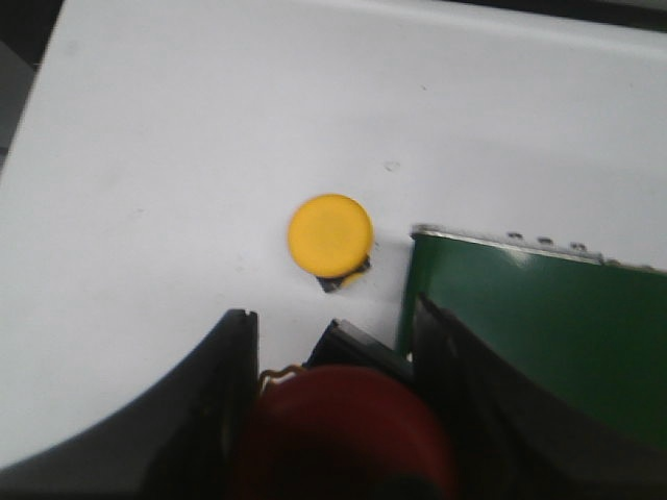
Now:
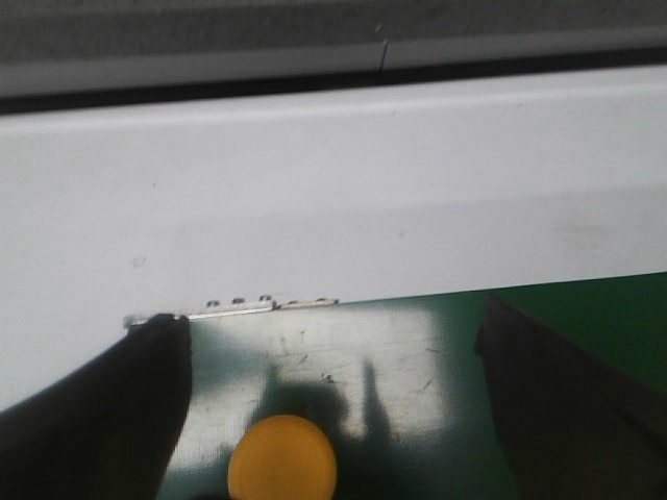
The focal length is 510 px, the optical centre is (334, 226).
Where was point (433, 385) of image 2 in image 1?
out of view
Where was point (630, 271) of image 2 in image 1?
out of view
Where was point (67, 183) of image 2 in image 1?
[324, 63]
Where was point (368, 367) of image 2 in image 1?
out of view
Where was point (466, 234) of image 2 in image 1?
out of view
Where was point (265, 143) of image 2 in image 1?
[551, 66]
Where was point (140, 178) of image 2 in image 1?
[402, 75]
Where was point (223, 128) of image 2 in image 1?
[505, 38]
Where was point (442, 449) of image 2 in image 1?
out of view
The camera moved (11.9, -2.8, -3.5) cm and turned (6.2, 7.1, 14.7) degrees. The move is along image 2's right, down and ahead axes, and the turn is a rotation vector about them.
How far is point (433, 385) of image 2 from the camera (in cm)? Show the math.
Match in image 1: out of view, so can't triangulate
Depth ≈ 26.1 cm
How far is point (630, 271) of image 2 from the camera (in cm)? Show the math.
Match in image 1: out of view, so can't triangulate
Depth ≈ 34.4 cm
